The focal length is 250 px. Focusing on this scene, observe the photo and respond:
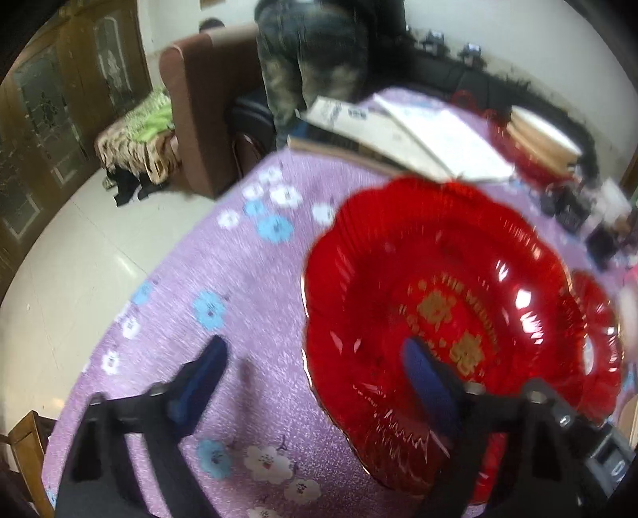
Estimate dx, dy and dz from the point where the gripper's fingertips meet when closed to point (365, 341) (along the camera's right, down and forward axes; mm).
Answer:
(28, 6, 2)

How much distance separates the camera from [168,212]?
1.187m

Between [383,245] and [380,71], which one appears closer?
[383,245]

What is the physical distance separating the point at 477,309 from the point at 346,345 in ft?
0.350

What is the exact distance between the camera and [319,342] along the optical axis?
3.84 inches

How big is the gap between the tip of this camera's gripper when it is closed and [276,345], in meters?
0.023

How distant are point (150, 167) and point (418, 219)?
152.2 centimetres

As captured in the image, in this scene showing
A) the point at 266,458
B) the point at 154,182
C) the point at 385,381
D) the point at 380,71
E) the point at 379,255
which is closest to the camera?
the point at 266,458

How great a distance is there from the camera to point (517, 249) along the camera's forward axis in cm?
13.4

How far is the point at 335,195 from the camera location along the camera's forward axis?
195 mm

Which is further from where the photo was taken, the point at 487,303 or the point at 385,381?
the point at 487,303

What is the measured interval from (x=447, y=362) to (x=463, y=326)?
0.029 m

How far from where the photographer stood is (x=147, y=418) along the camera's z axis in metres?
0.052

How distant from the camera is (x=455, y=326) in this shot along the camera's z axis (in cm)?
14.1

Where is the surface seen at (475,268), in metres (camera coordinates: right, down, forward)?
(0.118, -0.001, 0.155)

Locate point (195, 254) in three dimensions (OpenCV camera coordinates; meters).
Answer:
(-0.085, -0.010, 0.159)

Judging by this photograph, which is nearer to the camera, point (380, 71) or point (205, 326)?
point (205, 326)

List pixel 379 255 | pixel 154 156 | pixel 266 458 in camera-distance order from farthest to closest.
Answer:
pixel 154 156
pixel 379 255
pixel 266 458

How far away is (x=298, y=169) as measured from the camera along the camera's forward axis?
0.674 ft

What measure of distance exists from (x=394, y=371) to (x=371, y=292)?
0.049m

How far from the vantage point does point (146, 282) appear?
14.6cm

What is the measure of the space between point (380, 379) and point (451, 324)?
63 mm

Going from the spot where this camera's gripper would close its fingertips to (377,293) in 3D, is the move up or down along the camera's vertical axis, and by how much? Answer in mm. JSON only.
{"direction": "up", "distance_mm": 20}

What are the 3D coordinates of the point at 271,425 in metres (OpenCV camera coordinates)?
(-0.023, 0.081, 0.108)

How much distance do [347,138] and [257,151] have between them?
0.950m

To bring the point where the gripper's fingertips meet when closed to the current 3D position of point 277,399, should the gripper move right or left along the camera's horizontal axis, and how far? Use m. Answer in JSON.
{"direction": "left", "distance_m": 0.020}

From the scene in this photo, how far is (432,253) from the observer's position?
0.160 metres
